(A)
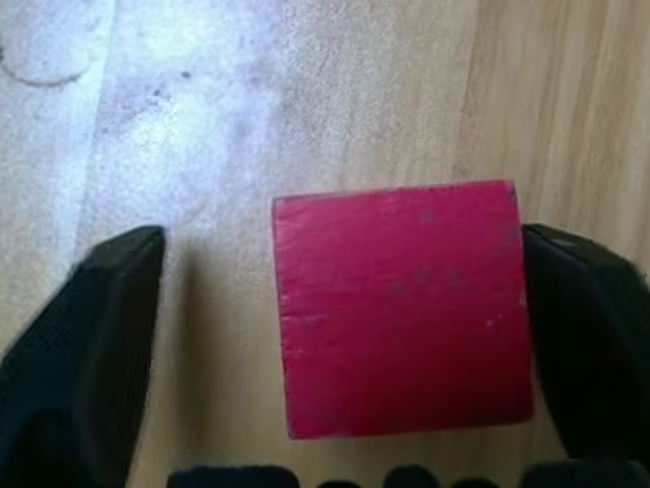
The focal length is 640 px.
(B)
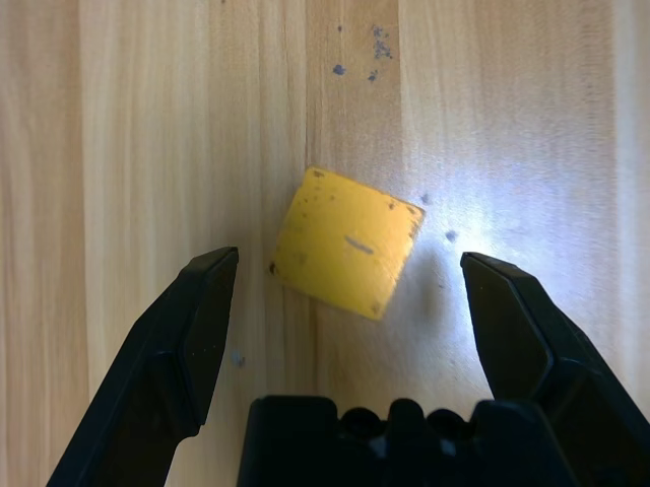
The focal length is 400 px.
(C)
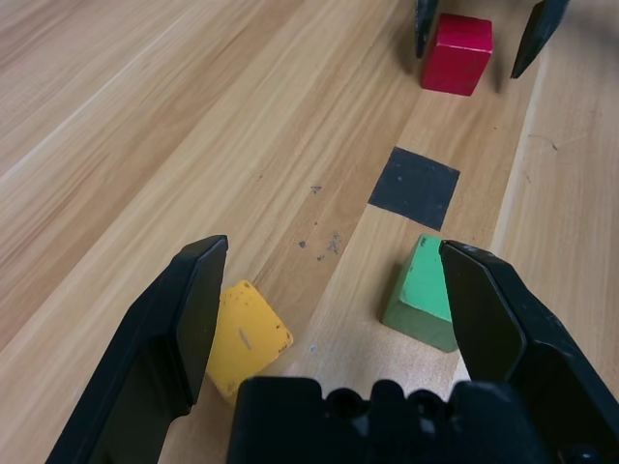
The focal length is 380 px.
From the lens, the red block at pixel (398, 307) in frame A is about 102 mm away.
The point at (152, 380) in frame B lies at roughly 74 mm from the camera.
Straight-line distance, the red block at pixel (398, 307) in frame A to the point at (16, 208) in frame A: 90 mm.
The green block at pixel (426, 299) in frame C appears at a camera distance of 181 mm.
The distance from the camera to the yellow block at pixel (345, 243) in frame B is 124 mm.
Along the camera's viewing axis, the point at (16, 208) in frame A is 138 mm out.
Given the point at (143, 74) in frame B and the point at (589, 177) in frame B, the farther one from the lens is the point at (143, 74) in frame B.
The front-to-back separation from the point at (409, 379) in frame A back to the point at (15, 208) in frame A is 35 mm.
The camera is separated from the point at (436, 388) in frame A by 103 mm.
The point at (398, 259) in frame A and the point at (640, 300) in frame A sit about 34 mm from each other.
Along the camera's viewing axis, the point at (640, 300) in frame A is 94 mm out.
